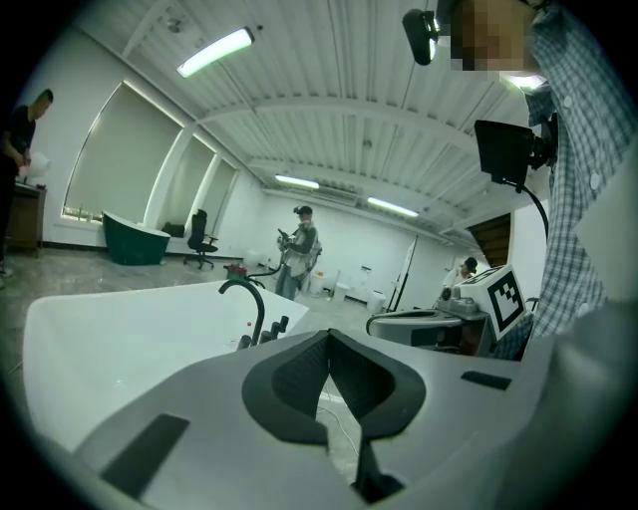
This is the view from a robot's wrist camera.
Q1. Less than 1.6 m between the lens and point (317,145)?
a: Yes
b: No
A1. b: No

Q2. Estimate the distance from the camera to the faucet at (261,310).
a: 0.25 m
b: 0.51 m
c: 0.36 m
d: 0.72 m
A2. b: 0.51 m

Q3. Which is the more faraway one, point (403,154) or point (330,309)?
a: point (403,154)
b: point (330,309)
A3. b: point (330,309)

